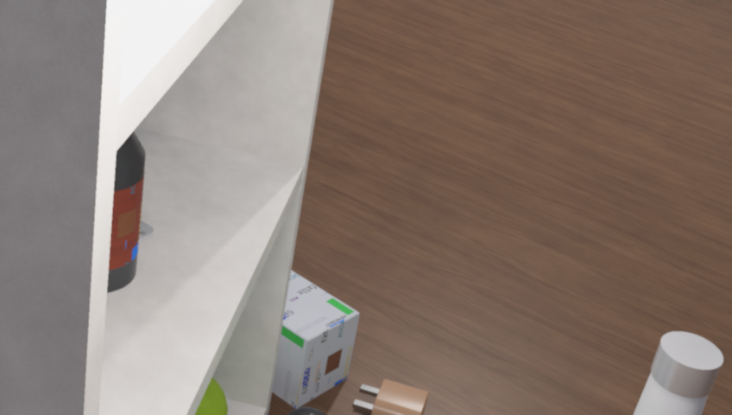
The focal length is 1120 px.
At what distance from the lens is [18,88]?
30.4cm

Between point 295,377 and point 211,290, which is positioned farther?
point 295,377

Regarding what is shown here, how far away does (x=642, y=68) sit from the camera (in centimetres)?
178.3

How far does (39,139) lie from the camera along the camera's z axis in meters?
0.31

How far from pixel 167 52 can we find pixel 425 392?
0.61 metres

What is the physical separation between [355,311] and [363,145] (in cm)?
46.8

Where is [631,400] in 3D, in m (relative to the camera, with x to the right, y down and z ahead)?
(0.237, 0.172, 1.005)

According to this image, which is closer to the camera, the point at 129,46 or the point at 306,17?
the point at 129,46

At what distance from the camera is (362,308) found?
106.2cm

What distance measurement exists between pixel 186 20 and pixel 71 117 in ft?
0.30

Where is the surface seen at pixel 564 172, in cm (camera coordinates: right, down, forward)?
(24.8, -4.3, 139.9)

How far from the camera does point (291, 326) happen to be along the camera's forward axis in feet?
2.94

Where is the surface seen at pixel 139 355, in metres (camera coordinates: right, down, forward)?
(-0.115, 0.075, 0.572)

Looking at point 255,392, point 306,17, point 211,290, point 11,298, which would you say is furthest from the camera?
point 255,392

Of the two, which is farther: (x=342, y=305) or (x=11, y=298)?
(x=342, y=305)

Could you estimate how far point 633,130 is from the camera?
1552mm

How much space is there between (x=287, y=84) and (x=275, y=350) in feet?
0.72

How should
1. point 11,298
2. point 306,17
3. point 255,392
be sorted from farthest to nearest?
point 255,392, point 306,17, point 11,298

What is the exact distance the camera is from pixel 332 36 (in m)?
1.68

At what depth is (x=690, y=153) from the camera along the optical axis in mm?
1517

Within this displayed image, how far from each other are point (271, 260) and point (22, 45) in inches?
21.07

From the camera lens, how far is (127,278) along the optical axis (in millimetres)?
622

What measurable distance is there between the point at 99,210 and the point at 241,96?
17.86 inches
